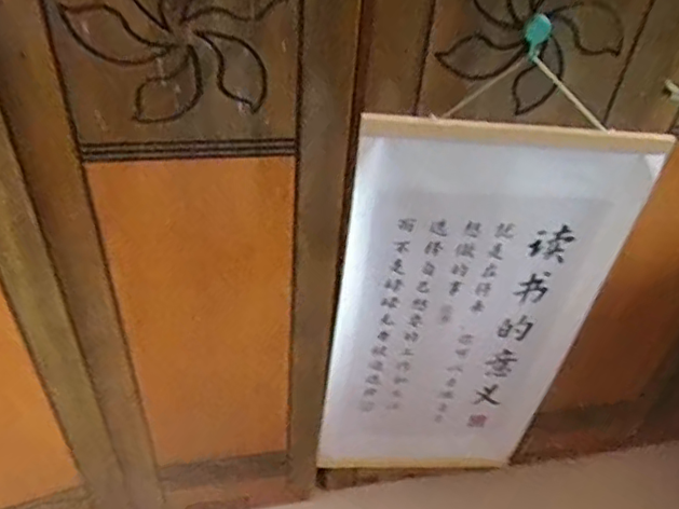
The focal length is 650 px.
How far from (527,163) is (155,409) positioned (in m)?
0.708

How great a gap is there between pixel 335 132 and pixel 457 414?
67.3cm

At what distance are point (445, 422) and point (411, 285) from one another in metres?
0.377

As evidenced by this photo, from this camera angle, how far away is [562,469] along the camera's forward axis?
61.84 inches

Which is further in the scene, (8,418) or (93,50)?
(8,418)

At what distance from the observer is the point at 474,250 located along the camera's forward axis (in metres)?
0.933

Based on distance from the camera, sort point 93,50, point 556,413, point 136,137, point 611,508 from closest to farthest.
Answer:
point 93,50, point 136,137, point 556,413, point 611,508

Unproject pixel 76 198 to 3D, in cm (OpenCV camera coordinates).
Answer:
(-30.4, -6.4, 77.0)

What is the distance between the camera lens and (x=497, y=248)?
0.936 m

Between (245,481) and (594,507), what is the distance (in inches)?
34.85

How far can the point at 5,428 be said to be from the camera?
3.287ft

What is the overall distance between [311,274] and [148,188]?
0.865 feet

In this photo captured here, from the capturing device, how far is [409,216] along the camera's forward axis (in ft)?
2.914

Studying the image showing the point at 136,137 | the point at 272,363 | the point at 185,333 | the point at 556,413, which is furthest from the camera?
the point at 556,413

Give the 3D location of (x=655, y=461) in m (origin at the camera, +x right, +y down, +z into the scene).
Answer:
(0.780, 0.510, 1.577)

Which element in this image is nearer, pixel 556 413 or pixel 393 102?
pixel 393 102

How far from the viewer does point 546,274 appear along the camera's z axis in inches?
38.77

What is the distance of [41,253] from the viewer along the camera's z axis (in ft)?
2.654

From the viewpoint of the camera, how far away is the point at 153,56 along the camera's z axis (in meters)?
0.670

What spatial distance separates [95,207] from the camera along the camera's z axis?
2.566 feet

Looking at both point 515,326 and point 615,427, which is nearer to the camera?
point 515,326

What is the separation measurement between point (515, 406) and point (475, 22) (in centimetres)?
77.1

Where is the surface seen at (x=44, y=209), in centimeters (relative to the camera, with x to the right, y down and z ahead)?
(-34.1, -5.2, 77.3)
